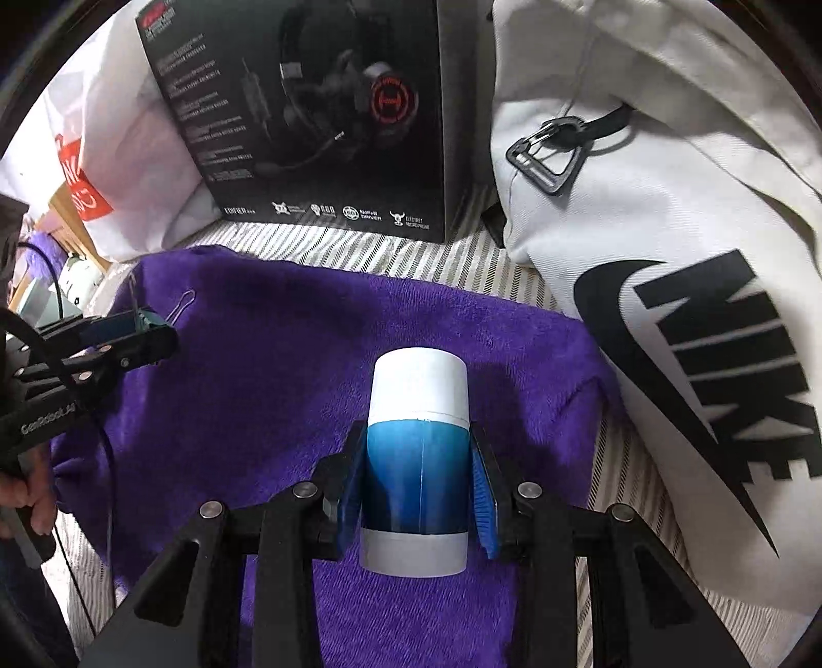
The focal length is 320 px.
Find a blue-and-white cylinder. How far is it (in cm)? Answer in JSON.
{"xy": [417, 462], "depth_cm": 8.7}
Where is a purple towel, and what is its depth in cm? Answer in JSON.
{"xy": [266, 384], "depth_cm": 15.8}
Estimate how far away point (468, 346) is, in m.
0.14
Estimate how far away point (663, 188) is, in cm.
7.2
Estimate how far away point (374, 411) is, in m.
0.10
